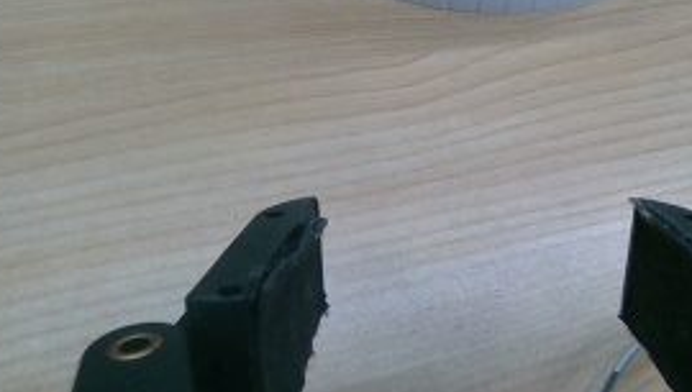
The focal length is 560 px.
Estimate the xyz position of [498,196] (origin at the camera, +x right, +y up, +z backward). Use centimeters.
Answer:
(4.3, 0.0, -15.3)

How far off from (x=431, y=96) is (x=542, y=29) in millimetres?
53

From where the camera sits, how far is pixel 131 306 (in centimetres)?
14.1

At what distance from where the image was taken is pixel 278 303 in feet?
0.251

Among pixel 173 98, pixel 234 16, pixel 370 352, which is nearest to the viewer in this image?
pixel 370 352

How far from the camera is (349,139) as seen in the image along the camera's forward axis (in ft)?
0.550

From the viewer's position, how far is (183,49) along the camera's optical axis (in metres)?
0.193

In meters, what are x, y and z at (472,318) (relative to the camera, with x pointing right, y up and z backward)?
(0.031, -0.030, -0.133)

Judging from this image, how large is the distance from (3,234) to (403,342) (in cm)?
10.7

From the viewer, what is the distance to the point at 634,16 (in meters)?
0.194

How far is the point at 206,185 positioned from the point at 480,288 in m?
0.080

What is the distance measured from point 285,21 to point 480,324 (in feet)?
0.412

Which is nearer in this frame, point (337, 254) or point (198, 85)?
point (337, 254)

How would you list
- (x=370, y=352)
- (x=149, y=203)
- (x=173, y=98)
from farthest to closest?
1. (x=173, y=98)
2. (x=149, y=203)
3. (x=370, y=352)

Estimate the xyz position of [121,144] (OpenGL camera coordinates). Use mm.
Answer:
(-64, 15, -171)

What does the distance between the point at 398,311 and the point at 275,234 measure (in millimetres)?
59

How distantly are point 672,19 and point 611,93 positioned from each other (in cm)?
5.1

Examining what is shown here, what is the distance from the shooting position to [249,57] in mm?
190

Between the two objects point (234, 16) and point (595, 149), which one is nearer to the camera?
point (595, 149)

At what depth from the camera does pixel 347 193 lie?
156 millimetres

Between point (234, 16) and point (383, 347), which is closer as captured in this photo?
point (383, 347)

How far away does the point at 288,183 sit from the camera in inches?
6.28

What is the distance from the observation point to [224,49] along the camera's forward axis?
0.631ft
